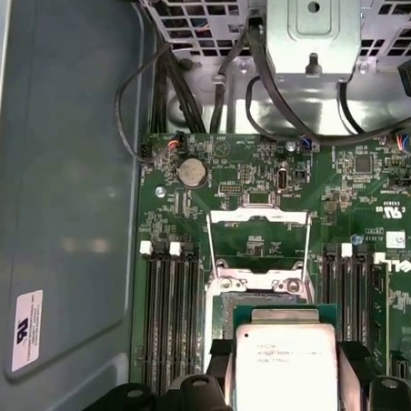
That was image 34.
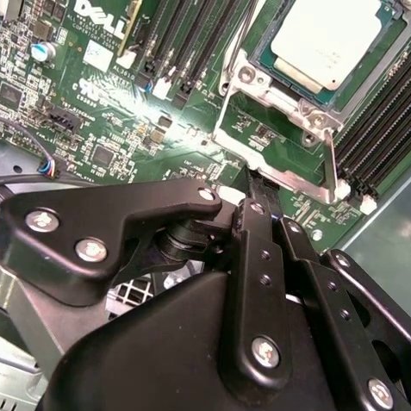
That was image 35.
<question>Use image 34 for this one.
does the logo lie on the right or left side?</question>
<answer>right</answer>
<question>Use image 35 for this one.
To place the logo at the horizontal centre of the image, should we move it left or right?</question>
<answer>right</answer>
